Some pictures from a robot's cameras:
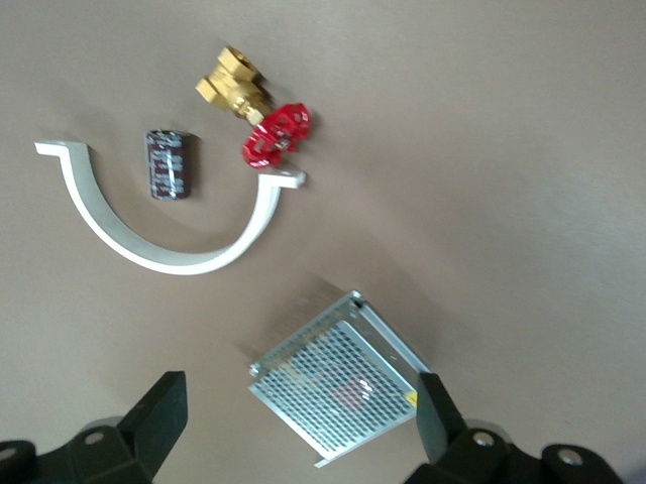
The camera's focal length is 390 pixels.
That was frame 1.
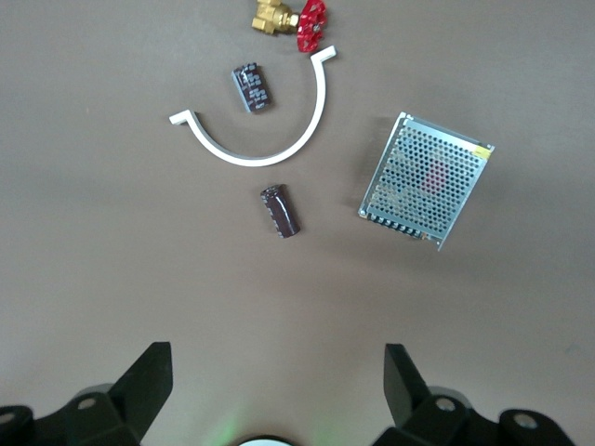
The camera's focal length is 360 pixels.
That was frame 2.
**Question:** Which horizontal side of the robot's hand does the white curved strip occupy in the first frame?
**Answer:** Left.

